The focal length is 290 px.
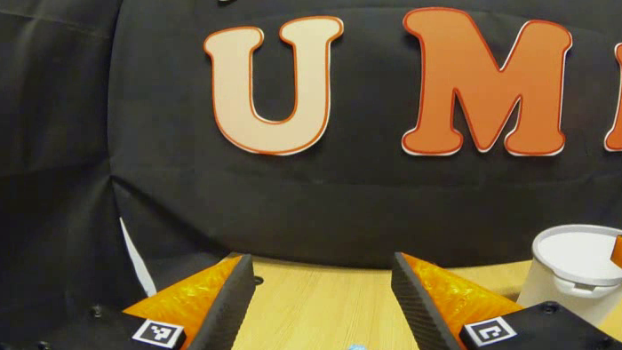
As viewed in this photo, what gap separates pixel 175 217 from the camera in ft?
2.15

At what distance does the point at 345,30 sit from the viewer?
44.6 cm

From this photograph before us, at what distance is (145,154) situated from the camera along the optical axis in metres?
0.60

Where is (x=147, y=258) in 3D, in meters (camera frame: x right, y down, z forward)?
(-0.454, 0.279, 0.676)

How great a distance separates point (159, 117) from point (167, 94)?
0.06 m

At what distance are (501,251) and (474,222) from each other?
0.13 meters

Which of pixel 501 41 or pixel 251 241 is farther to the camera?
pixel 251 241

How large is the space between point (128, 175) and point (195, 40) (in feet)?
1.32

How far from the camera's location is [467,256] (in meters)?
0.55

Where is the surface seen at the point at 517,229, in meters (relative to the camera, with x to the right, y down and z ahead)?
(0.449, 0.155, 0.497)

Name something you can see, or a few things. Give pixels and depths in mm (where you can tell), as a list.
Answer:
- light wooden desktop (314,313): 497 mm
- round white plastic garbage bin (576,268)

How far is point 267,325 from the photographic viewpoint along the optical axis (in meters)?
0.46

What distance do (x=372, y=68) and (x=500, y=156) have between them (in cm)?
30.9

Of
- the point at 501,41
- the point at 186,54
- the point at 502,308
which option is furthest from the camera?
the point at 186,54

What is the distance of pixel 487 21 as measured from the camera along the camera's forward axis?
0.37 m

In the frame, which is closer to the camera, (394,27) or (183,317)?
(183,317)

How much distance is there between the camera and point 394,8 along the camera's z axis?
0.41 m

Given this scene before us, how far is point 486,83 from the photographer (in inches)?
15.98
